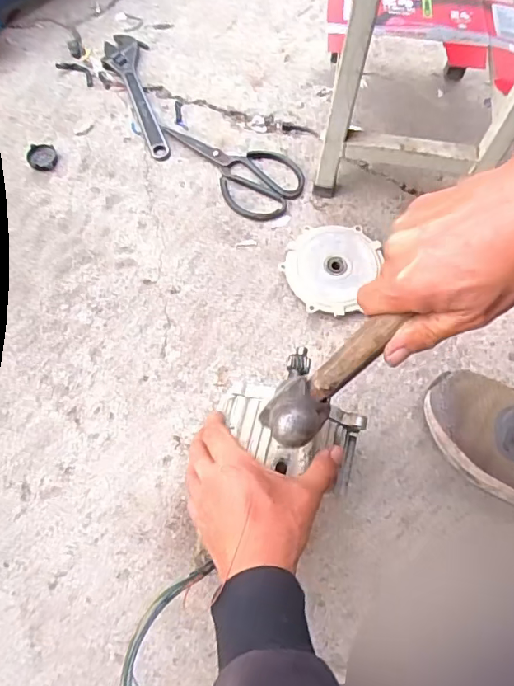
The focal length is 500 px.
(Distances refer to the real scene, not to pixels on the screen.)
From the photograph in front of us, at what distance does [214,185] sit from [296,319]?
0.22 meters

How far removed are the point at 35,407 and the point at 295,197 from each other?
0.42m

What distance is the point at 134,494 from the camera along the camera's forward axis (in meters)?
0.52

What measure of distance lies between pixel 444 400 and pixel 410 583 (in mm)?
189

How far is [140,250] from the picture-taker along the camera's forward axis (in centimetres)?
63.8

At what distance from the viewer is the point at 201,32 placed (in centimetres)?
78.6

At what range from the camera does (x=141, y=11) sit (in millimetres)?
785

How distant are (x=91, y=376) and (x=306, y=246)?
1.000 feet

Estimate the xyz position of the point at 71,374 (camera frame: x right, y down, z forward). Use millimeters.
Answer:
(-213, 36, 574)

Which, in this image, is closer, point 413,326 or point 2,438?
point 413,326

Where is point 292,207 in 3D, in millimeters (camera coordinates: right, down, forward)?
(48, -183, 674)

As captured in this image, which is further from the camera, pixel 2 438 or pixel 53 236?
pixel 53 236

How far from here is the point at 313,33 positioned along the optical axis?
31.92 inches

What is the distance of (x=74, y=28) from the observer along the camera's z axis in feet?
2.53

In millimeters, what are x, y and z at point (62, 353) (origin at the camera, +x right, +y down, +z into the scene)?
(-227, 12, 582)

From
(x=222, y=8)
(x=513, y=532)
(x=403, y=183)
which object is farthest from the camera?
(x=222, y=8)

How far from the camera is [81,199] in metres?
0.66

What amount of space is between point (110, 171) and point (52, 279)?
17.6 cm

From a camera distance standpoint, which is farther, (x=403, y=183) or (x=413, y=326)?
(x=403, y=183)

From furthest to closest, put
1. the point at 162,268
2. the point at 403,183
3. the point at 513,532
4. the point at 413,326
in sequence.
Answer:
1. the point at 403,183
2. the point at 162,268
3. the point at 513,532
4. the point at 413,326

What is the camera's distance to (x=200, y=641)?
47.3 centimetres

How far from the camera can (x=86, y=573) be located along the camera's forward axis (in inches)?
19.40

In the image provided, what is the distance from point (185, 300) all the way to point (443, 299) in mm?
380
